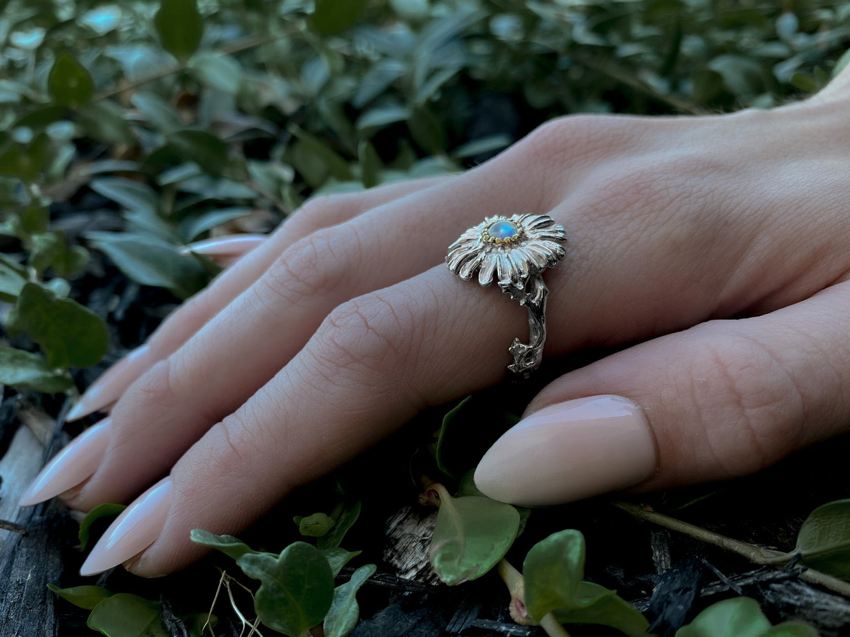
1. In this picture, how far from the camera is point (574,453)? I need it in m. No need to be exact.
I'd estimate 0.12 m.
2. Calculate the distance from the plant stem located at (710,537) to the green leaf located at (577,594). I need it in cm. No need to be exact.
Best guess: 2 cm.
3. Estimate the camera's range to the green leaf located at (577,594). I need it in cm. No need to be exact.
Looks like 11 cm.
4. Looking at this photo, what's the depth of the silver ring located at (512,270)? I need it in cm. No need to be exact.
13 cm.
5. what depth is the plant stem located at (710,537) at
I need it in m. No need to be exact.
About 0.12 m.
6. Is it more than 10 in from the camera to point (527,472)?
No.
